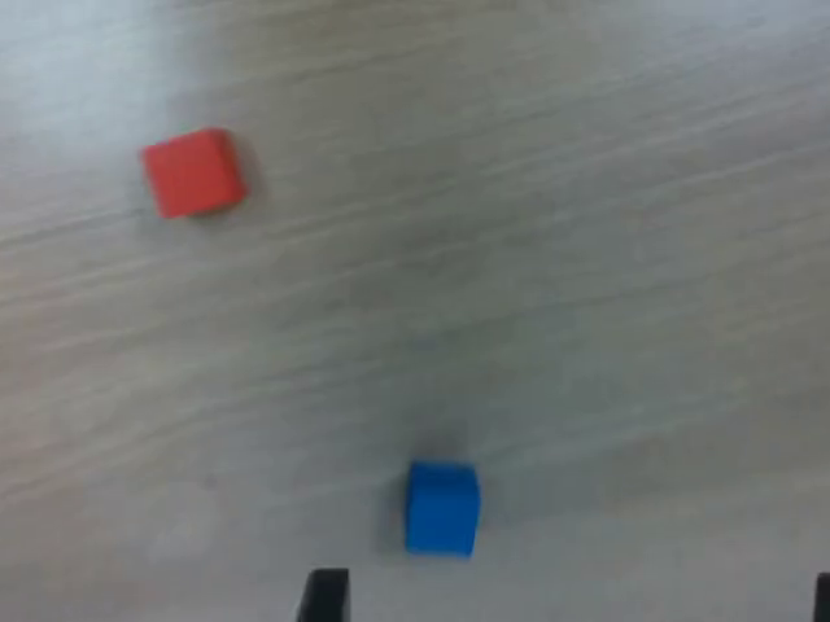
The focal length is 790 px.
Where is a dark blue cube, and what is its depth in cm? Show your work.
Location: (442, 491)
Edges: (440, 553), (446, 463)
Size in pixels = √((446 - 440)² + (553 - 463)²) = 90 px
Actual size ≈ 3.6 cm
Distance from the camera = focal length · actual size / size in pixels = 790 · 3.6 / 90 = 31.6 cm
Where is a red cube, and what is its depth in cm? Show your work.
Location: (195, 175)
Edges: (151, 186), (235, 162)
Size in pixels = √((235 - 151)² + (186 - 162)²) = 87 px
Actual size ≈ 2.9 cm
Distance from the camera = focal length · actual size / size in pixels = 790 · 2.9 / 87 = 26.3 cm
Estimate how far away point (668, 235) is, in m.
0.30
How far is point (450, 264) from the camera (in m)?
0.30
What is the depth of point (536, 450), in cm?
31.8
